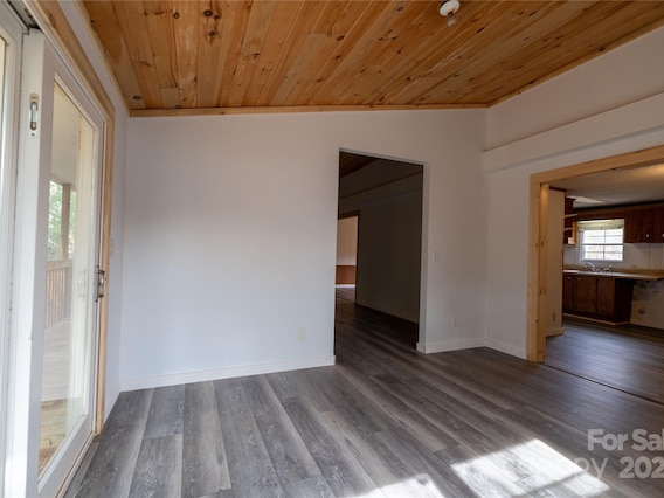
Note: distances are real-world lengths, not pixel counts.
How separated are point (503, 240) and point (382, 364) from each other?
211 cm

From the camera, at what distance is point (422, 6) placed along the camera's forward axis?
1949 millimetres

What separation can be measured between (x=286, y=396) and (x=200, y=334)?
37.5 inches

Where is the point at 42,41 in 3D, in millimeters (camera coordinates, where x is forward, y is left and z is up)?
(1261, 1100, 789)

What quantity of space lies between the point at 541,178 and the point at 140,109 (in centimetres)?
398

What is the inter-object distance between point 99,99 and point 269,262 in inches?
69.2

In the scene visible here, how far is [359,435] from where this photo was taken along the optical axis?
2.14 meters

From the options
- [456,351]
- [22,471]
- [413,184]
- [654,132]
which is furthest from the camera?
[413,184]

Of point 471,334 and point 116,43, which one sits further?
point 471,334

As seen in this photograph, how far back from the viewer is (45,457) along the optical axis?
4.91 ft

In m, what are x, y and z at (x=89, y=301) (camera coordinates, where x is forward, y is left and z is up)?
(2.02, 1.48, -0.32)

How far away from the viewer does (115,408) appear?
2424mm

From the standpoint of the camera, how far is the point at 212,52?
2.07 meters

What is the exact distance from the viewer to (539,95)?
3.56m

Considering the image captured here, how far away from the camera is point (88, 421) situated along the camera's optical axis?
1970 mm

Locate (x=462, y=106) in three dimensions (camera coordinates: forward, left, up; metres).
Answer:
(4.03, -1.60, 1.74)

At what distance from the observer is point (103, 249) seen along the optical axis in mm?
2136

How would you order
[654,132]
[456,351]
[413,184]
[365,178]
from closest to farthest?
1. [654,132]
2. [456,351]
3. [413,184]
4. [365,178]

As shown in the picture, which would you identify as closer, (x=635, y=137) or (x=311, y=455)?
(x=311, y=455)

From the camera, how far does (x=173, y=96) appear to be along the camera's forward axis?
103 inches

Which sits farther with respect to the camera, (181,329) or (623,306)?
(623,306)

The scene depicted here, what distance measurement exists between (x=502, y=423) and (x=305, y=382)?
1571 mm

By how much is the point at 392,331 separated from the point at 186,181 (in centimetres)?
349
